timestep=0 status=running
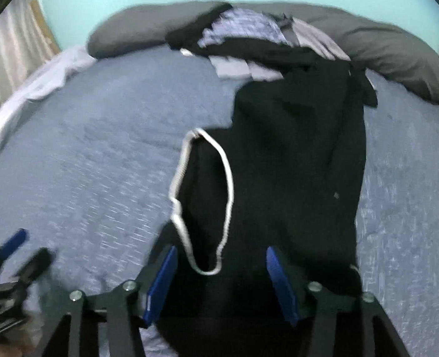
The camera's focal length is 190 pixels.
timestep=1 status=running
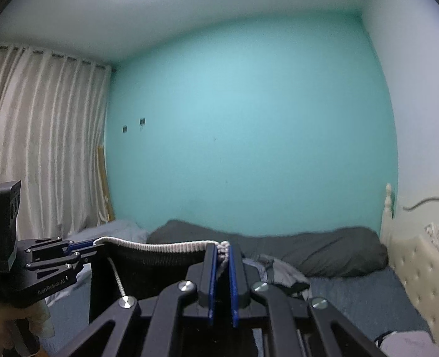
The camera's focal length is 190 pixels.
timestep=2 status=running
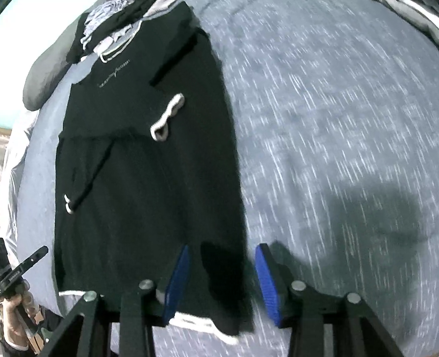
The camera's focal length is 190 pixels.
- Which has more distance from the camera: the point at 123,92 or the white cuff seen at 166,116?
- the point at 123,92
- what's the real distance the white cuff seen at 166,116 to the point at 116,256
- 6.8 inches
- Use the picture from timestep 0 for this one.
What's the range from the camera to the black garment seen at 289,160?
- 7.5 inches
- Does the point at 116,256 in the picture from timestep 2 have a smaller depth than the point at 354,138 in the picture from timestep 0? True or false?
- true
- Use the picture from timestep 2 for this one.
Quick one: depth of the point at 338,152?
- 4.9 inches
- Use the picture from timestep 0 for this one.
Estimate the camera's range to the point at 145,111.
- 13.5 inches
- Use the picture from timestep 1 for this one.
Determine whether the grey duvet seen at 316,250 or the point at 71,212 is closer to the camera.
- the grey duvet seen at 316,250
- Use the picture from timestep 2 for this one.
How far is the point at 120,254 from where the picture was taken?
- 7.5 inches
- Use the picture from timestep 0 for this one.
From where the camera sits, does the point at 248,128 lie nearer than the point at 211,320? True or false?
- false
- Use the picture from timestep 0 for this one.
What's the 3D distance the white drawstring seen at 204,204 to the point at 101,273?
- 6.0 inches
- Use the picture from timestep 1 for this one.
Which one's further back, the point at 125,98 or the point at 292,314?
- the point at 125,98
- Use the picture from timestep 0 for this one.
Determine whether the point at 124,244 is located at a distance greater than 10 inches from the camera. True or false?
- false
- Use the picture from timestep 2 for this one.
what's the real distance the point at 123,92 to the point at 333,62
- 11.9 inches
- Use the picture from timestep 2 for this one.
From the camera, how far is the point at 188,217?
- 6.6 inches
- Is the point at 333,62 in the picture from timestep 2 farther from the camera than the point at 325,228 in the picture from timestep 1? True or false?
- false
